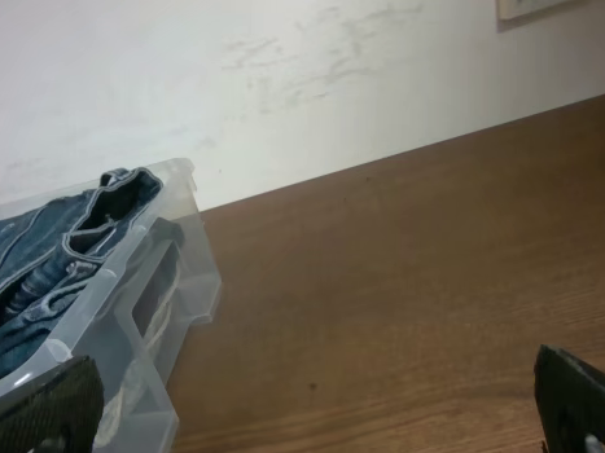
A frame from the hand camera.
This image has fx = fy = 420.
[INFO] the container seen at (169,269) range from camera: 361 millimetres
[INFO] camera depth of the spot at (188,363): 362 millimetres
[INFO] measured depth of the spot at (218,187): 622 millimetres
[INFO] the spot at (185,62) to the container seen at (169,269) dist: 307 millimetres
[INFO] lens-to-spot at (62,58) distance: 524 millimetres
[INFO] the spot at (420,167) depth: 565 millimetres
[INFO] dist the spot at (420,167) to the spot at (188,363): 382 millimetres
